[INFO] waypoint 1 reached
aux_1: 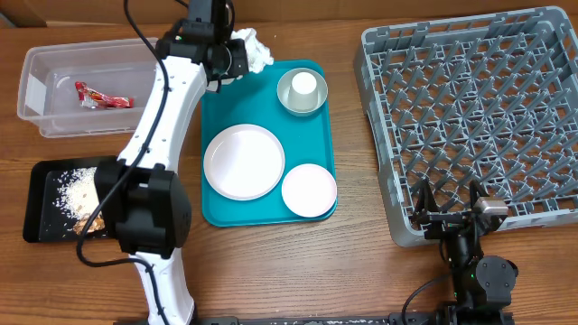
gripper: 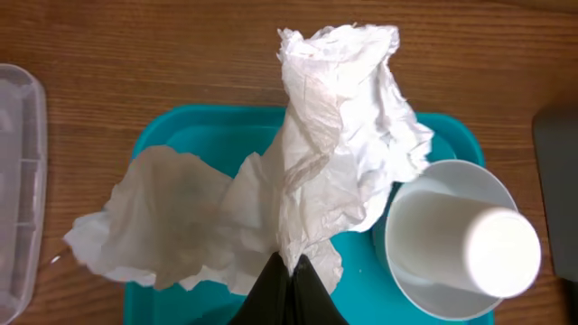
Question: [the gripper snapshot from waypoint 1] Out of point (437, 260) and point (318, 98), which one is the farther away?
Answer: point (437, 260)

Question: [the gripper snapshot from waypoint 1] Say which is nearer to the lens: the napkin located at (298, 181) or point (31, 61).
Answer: napkin located at (298, 181)

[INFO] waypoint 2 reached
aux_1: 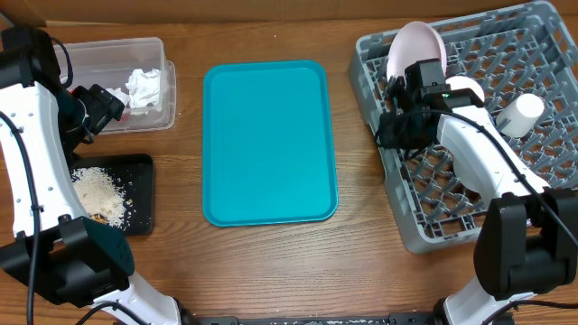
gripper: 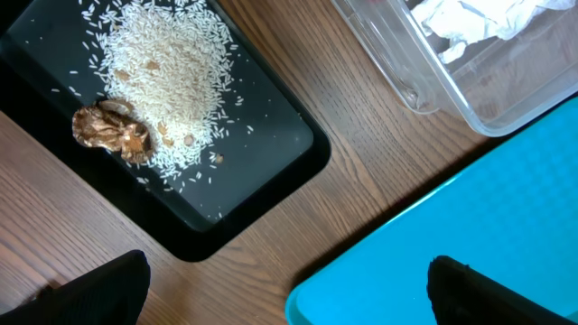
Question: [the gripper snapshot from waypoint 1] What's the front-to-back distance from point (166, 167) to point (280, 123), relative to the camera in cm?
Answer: 11.4

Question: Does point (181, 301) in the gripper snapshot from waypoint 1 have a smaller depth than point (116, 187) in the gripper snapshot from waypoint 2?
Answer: yes

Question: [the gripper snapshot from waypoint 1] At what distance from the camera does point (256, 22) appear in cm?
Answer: 26.2

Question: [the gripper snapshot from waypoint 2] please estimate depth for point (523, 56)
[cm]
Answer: 27.0

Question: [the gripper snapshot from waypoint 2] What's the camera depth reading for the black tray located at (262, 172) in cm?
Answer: 30.0

